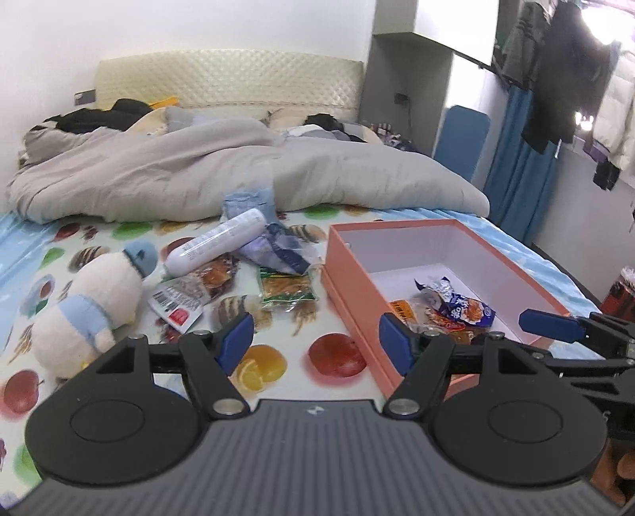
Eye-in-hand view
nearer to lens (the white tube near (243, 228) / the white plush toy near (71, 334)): white plush toy
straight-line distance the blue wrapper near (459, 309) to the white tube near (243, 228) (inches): 16.5
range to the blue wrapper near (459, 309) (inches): 18.5
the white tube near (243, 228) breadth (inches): 1.9
